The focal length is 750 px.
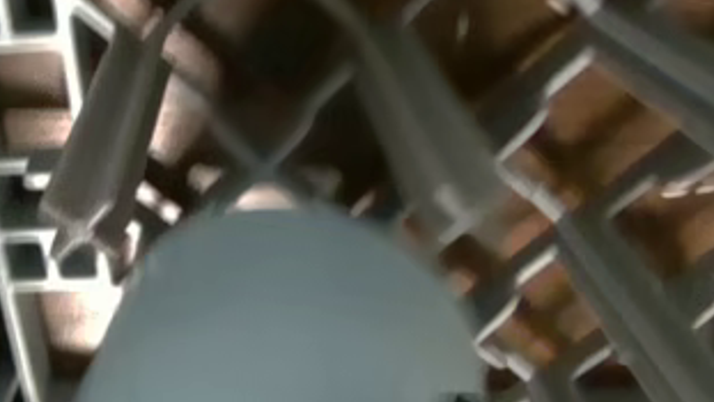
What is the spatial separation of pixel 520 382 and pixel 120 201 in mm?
160

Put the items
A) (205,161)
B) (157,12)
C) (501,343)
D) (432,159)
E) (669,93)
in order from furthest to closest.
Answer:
(501,343) → (205,161) → (157,12) → (669,93) → (432,159)

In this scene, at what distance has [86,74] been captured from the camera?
0.548 ft

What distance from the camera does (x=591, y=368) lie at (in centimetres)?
24.7

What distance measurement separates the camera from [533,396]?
0.225 m

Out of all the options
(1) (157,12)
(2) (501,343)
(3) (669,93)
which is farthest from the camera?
(2) (501,343)

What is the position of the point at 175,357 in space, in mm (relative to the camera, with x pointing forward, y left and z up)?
(112, 28, -24)

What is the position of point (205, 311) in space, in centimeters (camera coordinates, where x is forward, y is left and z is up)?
(11.7, 2.4, -1.8)

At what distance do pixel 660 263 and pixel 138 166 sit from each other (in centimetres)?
16.4

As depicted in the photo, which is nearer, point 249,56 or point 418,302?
point 418,302

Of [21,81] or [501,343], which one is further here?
[501,343]

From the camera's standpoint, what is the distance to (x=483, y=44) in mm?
188

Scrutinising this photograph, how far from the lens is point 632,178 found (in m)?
0.200

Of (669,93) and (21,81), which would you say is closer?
(669,93)

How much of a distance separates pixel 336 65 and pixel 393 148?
58 mm

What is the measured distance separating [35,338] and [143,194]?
5.6 centimetres

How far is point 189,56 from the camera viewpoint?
0.579 ft

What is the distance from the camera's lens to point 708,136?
0.138 meters

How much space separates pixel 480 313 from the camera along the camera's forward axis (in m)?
0.207

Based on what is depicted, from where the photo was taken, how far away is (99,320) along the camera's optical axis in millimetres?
212

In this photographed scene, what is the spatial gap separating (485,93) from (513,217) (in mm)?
37

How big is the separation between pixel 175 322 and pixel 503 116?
10.0 centimetres

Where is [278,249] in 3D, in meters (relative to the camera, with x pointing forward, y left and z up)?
(0.127, 0.014, -0.008)
